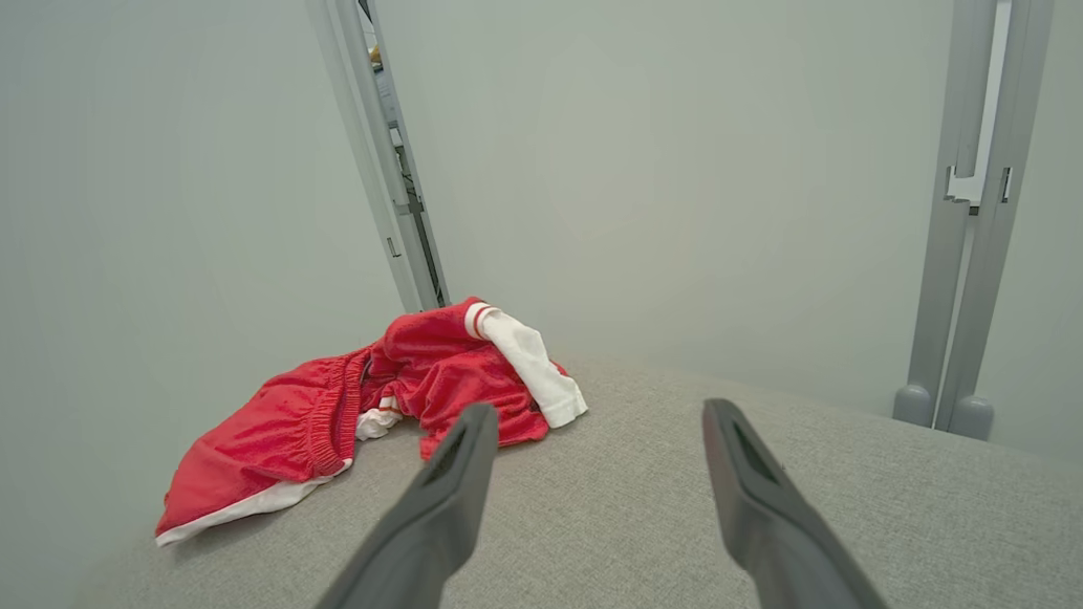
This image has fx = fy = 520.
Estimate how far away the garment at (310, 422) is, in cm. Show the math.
Physical size ≈ 30.0 cm
Edge pixels: (183, 458), (547, 356)
Size in pixels = √((547 − 183)² + (458 − 356)²) = 378 px
Distance from the camera = focal length × physical size / size in pixels = 520 × 30.0 / 378 = 41.3 cm
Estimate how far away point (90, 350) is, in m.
0.687
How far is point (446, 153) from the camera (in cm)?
106.0
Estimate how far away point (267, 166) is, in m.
0.782
